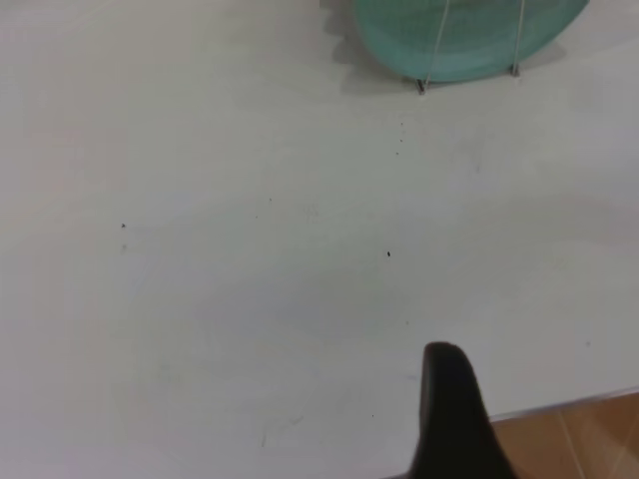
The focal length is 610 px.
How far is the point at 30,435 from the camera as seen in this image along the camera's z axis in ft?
1.407

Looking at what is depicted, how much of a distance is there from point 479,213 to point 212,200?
218 millimetres

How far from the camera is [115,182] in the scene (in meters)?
0.523

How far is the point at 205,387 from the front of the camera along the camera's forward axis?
43.5cm

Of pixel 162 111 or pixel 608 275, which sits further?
pixel 162 111

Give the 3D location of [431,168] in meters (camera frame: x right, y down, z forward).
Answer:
(0.088, -0.066, 0.508)

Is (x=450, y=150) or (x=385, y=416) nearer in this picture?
(x=385, y=416)

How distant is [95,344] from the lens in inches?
17.95

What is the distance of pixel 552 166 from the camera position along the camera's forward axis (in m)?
0.501

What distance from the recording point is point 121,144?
540 mm

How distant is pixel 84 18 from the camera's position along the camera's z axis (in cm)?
61.4

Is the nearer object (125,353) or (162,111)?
(125,353)

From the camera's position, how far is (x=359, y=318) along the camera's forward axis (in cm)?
45.1

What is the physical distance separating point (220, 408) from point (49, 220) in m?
0.221

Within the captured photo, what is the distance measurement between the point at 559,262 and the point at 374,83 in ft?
0.746

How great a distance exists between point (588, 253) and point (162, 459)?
0.340 metres

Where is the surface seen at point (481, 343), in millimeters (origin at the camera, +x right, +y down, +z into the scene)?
(110, 69, 436)

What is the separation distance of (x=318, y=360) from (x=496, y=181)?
0.679 ft

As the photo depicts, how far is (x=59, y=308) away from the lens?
47.2 centimetres

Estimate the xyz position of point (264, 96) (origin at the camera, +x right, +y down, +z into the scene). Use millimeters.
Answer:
(-56, -137, 555)

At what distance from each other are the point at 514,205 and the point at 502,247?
0.134 feet
